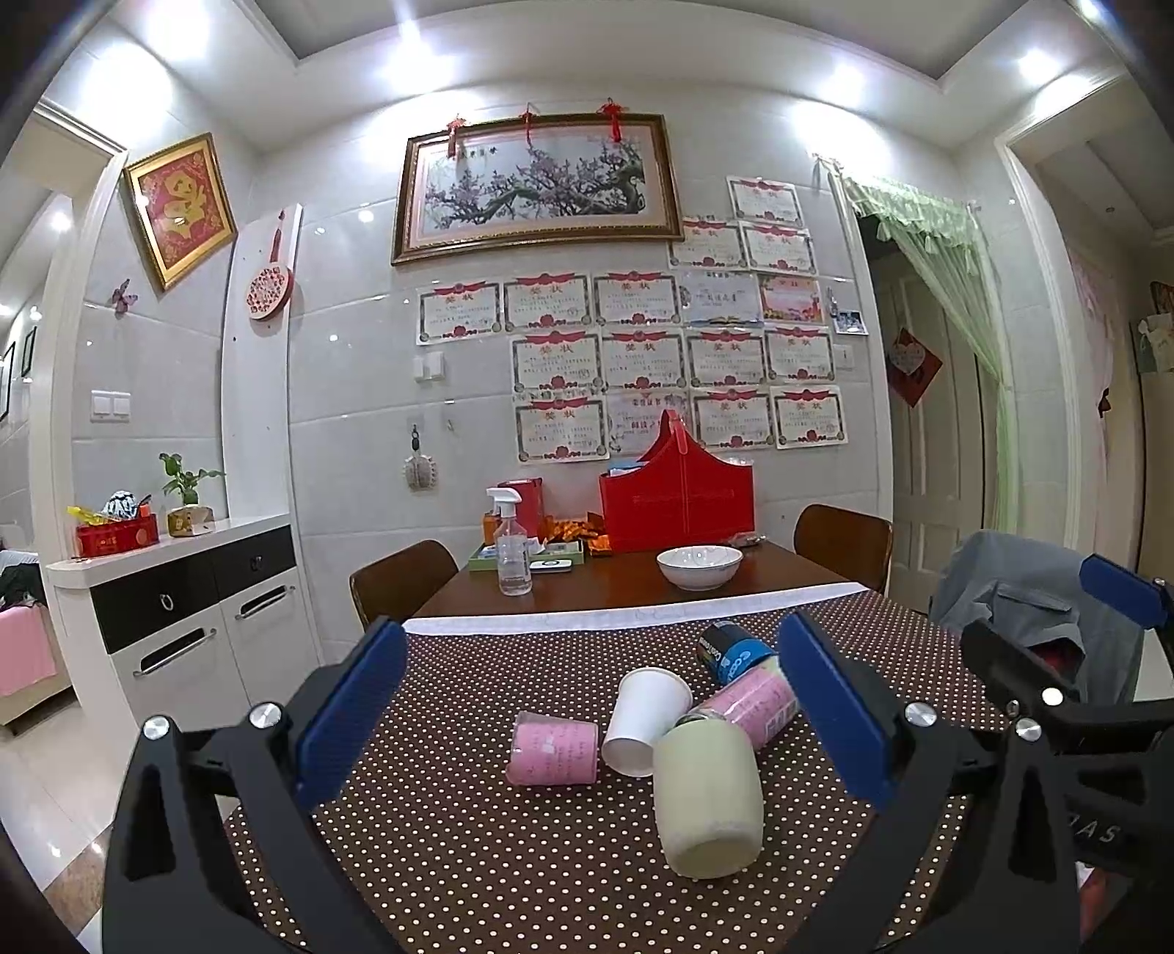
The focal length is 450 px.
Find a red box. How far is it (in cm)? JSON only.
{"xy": [676, 500], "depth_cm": 119.0}
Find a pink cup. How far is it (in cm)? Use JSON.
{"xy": [555, 749], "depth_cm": 32.1}
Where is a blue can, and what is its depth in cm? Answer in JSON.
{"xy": [734, 650], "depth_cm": 44.5}
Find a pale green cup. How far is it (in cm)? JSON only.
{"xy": [709, 797], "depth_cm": 22.9}
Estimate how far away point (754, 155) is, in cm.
128.9
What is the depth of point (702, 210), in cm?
131.1
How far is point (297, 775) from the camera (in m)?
0.057
